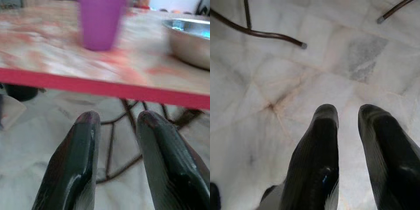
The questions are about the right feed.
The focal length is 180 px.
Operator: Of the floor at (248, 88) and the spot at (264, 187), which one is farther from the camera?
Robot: the floor at (248, 88)
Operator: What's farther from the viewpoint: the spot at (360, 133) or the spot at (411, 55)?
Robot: the spot at (411, 55)
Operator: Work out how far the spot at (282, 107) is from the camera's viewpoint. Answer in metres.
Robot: 0.718 m
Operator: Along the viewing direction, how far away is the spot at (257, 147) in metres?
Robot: 0.677 m
